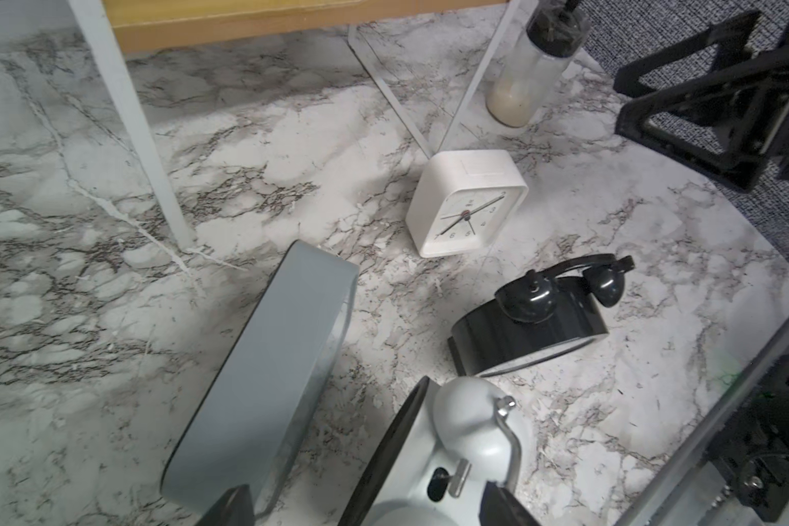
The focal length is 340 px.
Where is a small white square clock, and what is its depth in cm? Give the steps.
Position in the image: (470, 191)
Edge pixels: (408, 209), (527, 190)
Size in pixels = sqrt((527 - 408)^2 + (209 - 190)^2) = 121 px
Physical size: about 10.1 cm
Distance from the camera = focal length * physical size / size in pixels = 340 * 10.1 / 121 = 28.4 cm
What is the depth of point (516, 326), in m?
0.220
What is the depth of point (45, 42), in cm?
32.8
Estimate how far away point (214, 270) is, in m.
0.282
